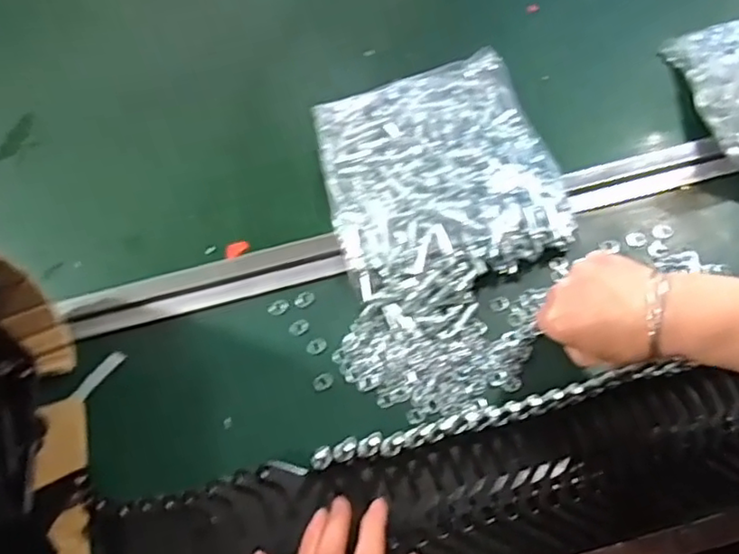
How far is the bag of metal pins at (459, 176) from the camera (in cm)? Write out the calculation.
Opposite edges: (333, 231), (553, 157)
Real size ≈ 20.7 cm
Apparent size = √((553 − 333)² + (231 − 157)²) = 232 px
Focal length ≈ 620 px
Distance = focal length × real size ÷ apparent size = 620 × 20.7 ÷ 232 = 55.3 cm
